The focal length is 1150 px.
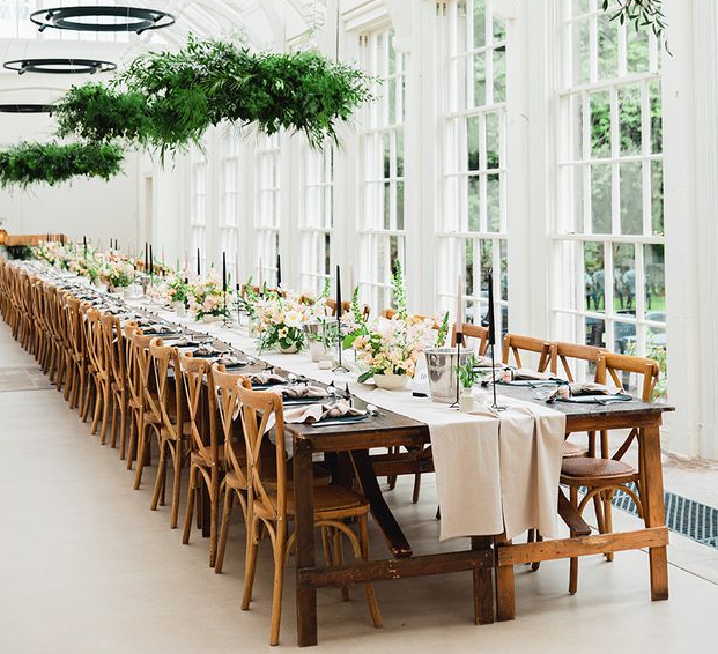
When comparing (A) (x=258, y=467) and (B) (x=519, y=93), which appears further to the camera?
(B) (x=519, y=93)

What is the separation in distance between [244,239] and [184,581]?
11756 mm

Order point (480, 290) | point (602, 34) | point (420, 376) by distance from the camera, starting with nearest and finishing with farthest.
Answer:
point (420, 376) < point (602, 34) < point (480, 290)

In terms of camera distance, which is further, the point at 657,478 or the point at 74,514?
the point at 74,514

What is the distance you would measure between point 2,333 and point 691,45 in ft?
37.1

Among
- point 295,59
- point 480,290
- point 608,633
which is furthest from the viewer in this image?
point 480,290

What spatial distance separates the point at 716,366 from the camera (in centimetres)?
642

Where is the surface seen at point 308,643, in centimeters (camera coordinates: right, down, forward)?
(-17, 105, 377)

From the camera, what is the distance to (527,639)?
380cm

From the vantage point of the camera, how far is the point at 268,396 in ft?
12.7

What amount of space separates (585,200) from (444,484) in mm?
4271

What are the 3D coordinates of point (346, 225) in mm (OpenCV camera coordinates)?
(-133, -1055, 11982)

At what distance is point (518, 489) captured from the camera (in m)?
3.99

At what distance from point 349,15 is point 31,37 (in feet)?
38.9

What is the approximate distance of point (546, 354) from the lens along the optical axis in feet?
17.8

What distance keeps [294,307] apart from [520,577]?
2360 millimetres

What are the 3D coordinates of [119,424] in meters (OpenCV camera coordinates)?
(-1.71, 0.70, 8.18)

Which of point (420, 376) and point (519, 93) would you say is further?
point (519, 93)

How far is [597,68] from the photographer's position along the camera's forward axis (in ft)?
24.8

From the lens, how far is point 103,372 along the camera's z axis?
299 inches

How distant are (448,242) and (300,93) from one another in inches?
147

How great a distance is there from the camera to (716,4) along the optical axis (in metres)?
6.33

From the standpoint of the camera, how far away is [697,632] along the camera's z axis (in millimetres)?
3814
